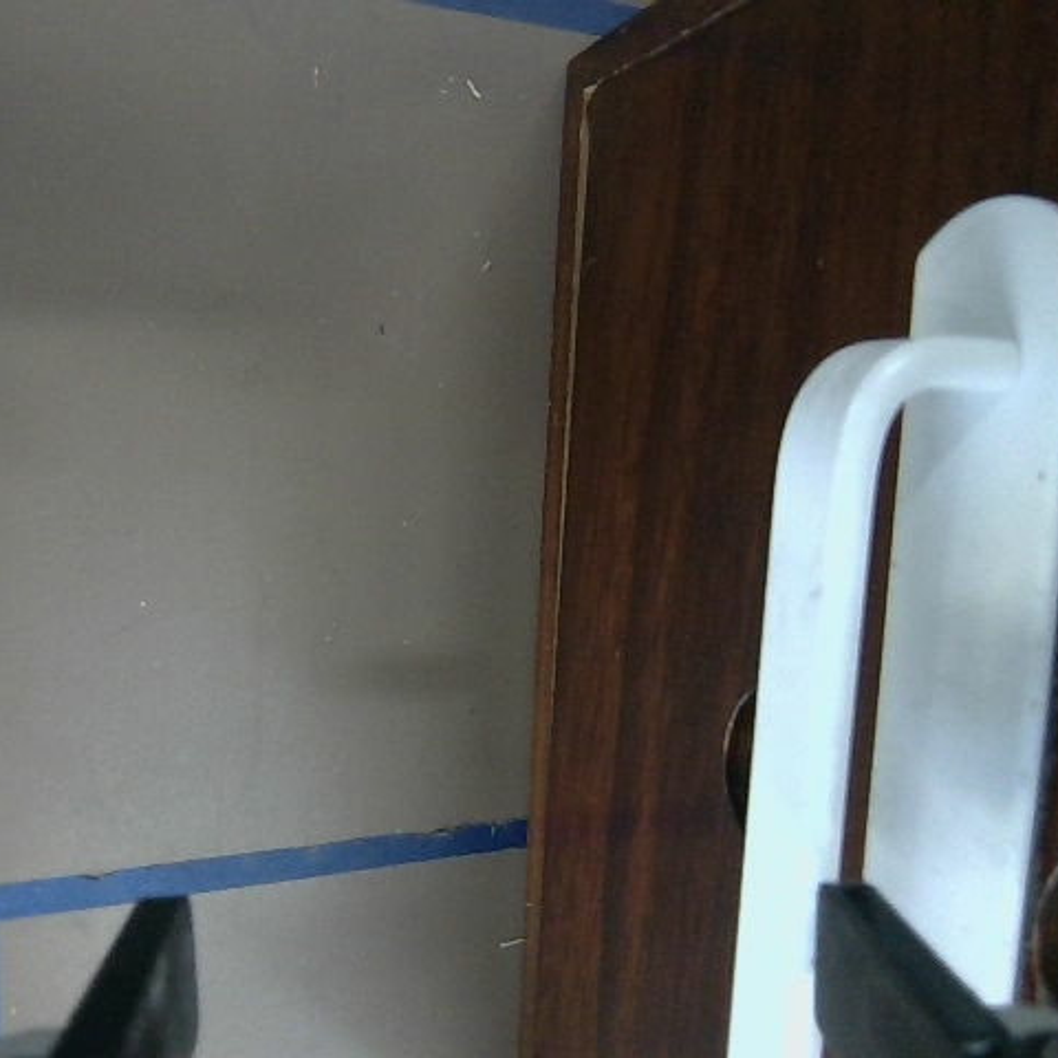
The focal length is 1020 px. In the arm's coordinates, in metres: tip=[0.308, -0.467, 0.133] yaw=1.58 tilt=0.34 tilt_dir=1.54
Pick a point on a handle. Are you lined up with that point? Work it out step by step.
Handle: pixel (986, 373)
Where the gripper would land: (305, 689)
Gap right in the picture ≈ 0.065 m
Gap up in the picture ≈ 0.080 m
Picture right, in the arm's axes = (cos(yaw), sin(yaw)) = (cos(1.58), sin(1.58)) = (-0.009, 1.000)
Picture up, in the arm's axes = (-sin(yaw), cos(yaw)) = (-1.000, -0.009)
Move = gap right · picture right + gap up · picture up = 0.065 · (-0.009, 1.000) + 0.080 · (-1.000, -0.009) = (-0.081, 0.064) m
Target = tip + move = (0.308, -0.467) + (-0.081, 0.064) = (0.227, -0.403) m
Length of the move = √((-0.081)² + 0.064²) = 0.103 m
Lined up (within 0.02 m)? 0.103 ≥ 0.02, so no
